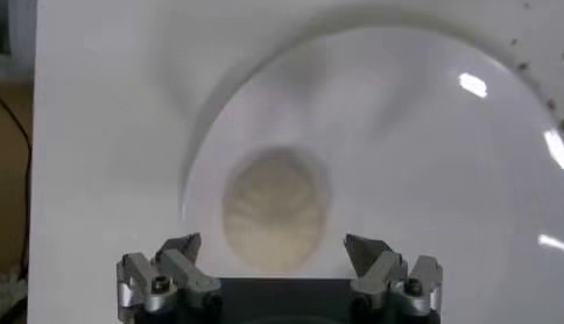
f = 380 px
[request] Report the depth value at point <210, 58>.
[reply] About 31.0cm.
